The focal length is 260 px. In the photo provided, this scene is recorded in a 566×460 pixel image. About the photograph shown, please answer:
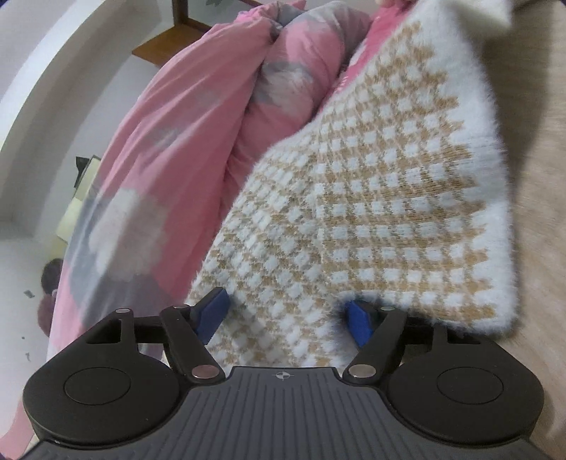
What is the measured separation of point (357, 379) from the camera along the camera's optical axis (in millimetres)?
60

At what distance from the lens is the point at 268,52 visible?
50.6 centimetres

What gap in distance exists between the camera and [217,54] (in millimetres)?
408

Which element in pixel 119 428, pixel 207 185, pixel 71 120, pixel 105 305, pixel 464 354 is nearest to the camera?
pixel 119 428

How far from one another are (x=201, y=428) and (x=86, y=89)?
9.583 ft

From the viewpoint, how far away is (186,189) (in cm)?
35.7

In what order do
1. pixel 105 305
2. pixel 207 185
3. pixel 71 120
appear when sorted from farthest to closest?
pixel 71 120, pixel 207 185, pixel 105 305

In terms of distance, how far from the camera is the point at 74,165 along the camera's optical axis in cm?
188.6

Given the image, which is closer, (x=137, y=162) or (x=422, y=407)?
(x=422, y=407)

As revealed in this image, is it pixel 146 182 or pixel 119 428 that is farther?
pixel 146 182

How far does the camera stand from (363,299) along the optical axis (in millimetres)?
119

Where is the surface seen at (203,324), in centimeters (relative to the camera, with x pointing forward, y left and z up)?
(10.7, 3.4, -3.9)

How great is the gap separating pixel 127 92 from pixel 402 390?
274.8 centimetres

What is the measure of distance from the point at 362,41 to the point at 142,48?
6.972 ft

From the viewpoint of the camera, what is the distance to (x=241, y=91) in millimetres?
439

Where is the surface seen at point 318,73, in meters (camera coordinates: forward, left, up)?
(0.482, -0.075, 0.338)

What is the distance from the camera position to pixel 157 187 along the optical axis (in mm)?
332

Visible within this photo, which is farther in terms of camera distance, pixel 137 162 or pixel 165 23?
pixel 165 23

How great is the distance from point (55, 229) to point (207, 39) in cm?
259.1

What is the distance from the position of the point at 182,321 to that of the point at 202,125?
1.181 ft

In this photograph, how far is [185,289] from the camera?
1.151 feet

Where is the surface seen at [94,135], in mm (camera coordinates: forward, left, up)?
(1900, 1757, 922)

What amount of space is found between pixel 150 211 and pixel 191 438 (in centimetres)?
33.5
